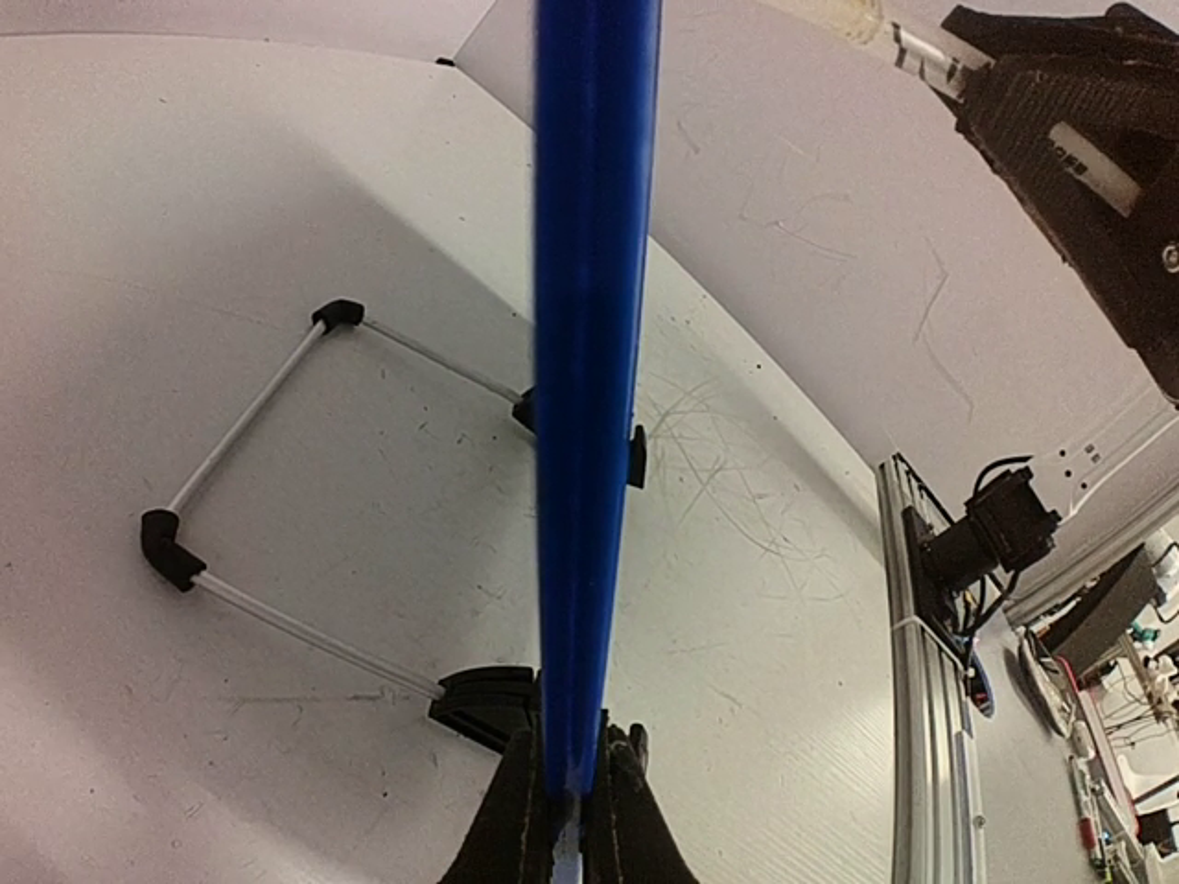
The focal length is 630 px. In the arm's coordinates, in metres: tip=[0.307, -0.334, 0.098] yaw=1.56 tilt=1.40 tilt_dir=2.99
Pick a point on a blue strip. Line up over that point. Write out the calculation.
Blue strip: at (595, 45)
Going straight down, the gripper lands at: (362, 841)
Gap right in the picture ≈ -0.056 m, ignoring height (the point only appears right of the landing spot because of the viewpoint)
Gap up in the picture ≈ -0.007 m, ignoring height (the point only appears above the landing spot because of the viewpoint)
Picture right, in the arm's axes = (cos(yaw), sin(yaw)) = (cos(1.56), sin(1.56)) = (0.011, 1.000)
Picture up, in the arm's axes = (-sin(yaw), cos(yaw)) = (-1.000, 0.011)
Move = gap right × picture right + gap up × picture up = -0.056 × (0.011, 1.000) + (-0.007) × (-1.000, 0.011) = (0.006, -0.056) m
New position = tip + move = (0.307, -0.334) + (0.006, -0.056) = (0.313, -0.390) m
Length of the move = √(0.006² + (-0.056)²) = 0.056 m
Lined up before moving (within 0.02 m)? 0.056 ≥ 0.02, so no
